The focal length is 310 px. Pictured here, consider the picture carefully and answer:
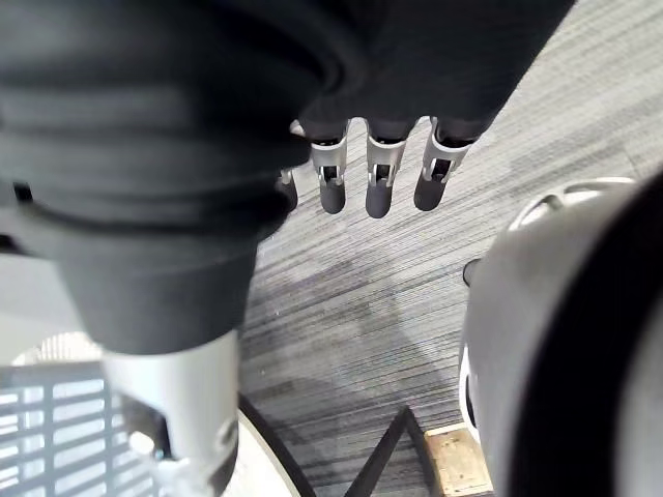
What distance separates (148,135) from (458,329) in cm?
68.6

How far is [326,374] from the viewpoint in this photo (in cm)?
73.5

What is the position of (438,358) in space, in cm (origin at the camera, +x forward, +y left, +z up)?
(65.3, -24.0, -20.4)

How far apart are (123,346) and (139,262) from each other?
0.022m

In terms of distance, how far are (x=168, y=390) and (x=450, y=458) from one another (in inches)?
28.06

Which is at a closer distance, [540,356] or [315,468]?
[540,356]

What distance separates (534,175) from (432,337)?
1.215 ft

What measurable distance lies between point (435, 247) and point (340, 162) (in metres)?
0.560

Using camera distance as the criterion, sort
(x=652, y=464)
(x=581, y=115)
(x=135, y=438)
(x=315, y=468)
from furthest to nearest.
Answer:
1. (x=315, y=468)
2. (x=581, y=115)
3. (x=652, y=464)
4. (x=135, y=438)

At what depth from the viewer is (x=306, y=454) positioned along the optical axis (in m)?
0.745

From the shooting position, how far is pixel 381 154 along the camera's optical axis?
13.8 centimetres

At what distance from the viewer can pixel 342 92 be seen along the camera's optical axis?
2.72 inches

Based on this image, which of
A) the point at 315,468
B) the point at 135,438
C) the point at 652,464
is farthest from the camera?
the point at 315,468

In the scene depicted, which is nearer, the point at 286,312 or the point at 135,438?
the point at 135,438

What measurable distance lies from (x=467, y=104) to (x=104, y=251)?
0.083m

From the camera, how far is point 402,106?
2.97 inches

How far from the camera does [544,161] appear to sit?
58.9 centimetres

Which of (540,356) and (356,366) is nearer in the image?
(540,356)

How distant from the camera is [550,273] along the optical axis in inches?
5.88

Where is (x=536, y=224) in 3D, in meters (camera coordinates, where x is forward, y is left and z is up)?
(0.175, -0.119, 0.020)

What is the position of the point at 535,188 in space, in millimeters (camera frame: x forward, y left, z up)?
(593, -401, 136)

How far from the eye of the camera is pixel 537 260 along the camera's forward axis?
0.521ft

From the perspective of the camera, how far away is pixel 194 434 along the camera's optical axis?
7.5cm
